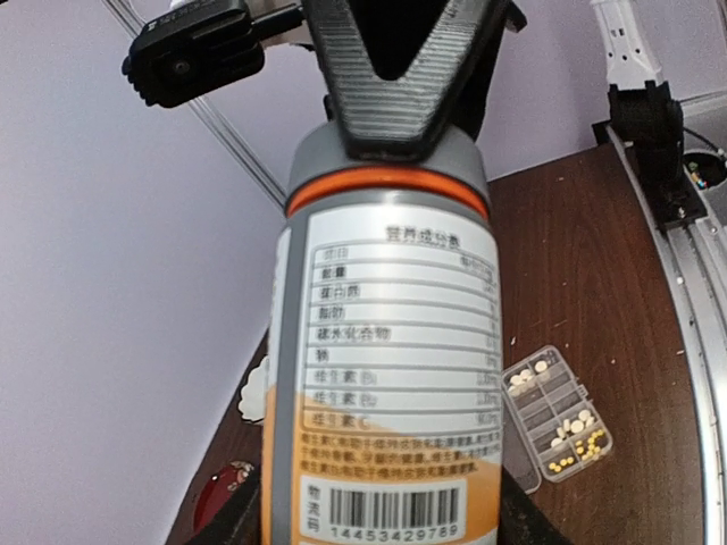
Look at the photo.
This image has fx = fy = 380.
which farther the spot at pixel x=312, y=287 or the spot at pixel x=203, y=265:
The spot at pixel x=203, y=265.
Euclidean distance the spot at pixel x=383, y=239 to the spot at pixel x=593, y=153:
25.1 inches.
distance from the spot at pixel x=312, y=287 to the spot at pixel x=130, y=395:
25.8 inches.
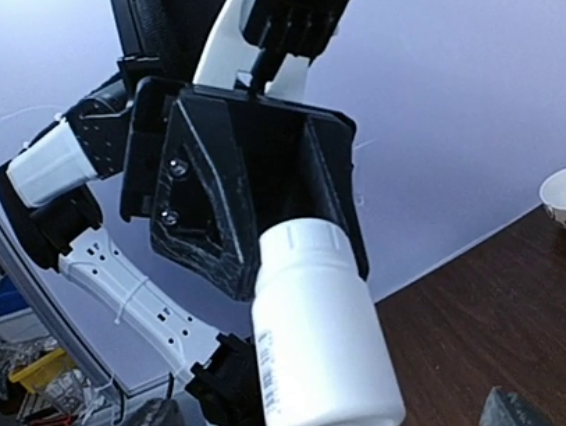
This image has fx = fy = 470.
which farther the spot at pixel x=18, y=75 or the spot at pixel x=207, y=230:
The spot at pixel x=18, y=75.
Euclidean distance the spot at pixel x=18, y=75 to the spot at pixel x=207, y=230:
21.2 inches.
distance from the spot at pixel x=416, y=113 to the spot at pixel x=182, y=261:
22.9 inches.
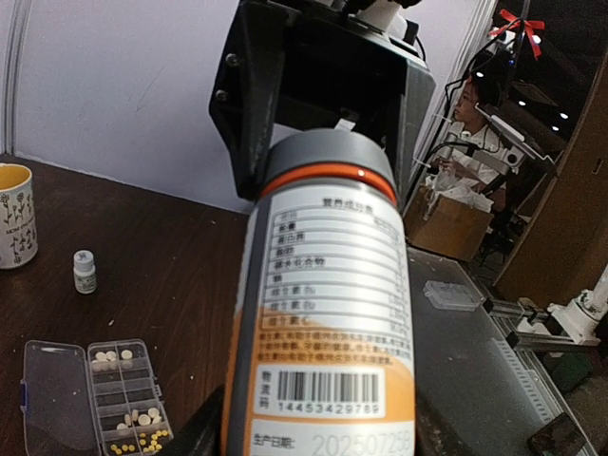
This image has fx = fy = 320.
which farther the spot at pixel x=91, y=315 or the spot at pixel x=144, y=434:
The spot at pixel x=91, y=315.
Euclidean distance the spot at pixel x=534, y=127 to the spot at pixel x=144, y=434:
183.6 inches.
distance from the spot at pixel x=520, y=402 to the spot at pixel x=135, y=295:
24.1 inches.
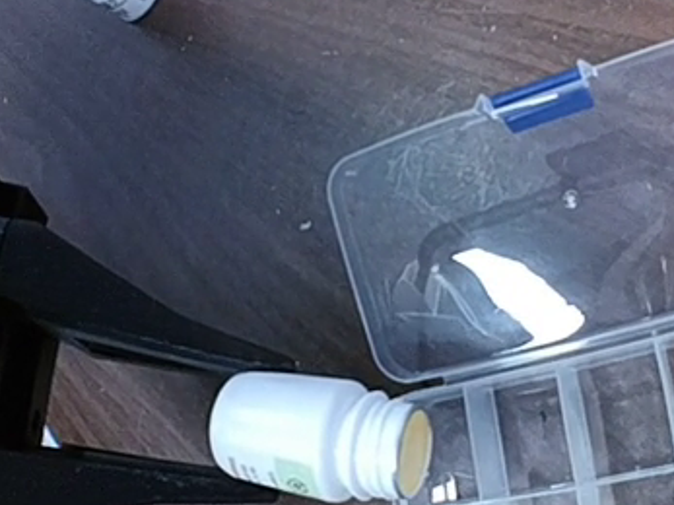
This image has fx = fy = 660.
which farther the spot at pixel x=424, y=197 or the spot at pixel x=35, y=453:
The spot at pixel x=424, y=197.
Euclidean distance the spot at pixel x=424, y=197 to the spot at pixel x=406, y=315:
1.5 inches.
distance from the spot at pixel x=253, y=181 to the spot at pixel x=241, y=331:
2.3 inches.
